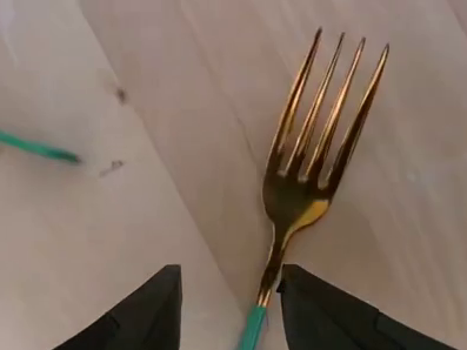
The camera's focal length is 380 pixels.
[request] How far must the end effector move forward until its tips are level with the fork at x=298, y=199? Give it in cm.
[reply] 0.9 cm or so.
[request] For the fingers to point straight at the fork at x=298, y=199, how much horizontal and vertical travel is needed? Give it in cm.
[reply] Correction is 1.7 cm right and 2.2 cm up.
